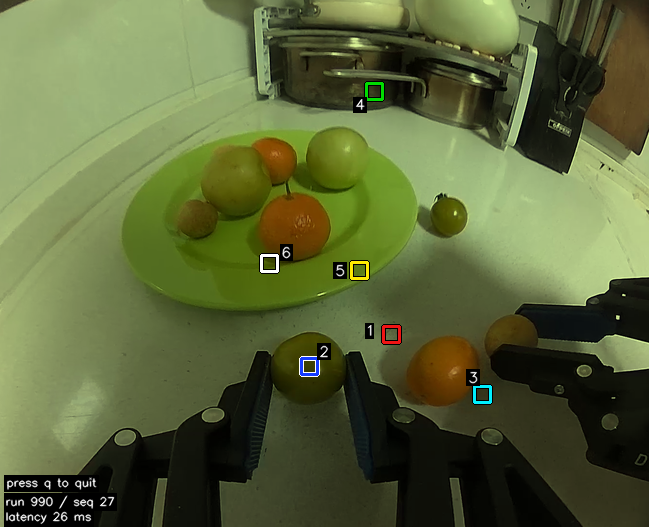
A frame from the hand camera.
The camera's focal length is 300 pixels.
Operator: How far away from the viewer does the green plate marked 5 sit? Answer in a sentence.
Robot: The camera is 15.8 cm from the green plate marked 5.
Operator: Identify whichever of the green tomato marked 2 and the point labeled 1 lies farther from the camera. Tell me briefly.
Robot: Probably the point labeled 1.
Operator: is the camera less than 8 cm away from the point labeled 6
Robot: no
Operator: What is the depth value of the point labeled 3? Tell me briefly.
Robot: About 12.8 cm from the camera.
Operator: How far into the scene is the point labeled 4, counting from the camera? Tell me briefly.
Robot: Estimated at 38.8 cm.
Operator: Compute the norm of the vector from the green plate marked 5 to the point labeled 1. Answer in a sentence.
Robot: It's about 3.8 cm.
